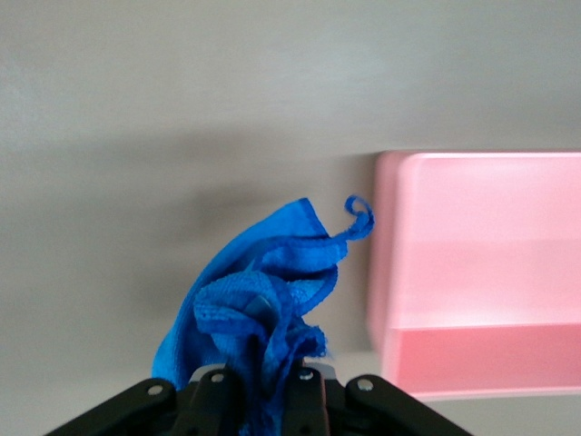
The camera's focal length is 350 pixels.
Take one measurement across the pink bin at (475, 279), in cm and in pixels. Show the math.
Physical size ≈ 25.1 cm
Opposite edges: (474, 153), (474, 395)
Apparent size = 395 - 153 = 242 px
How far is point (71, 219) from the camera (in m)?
0.370
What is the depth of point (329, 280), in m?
0.187
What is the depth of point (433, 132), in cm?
35.7
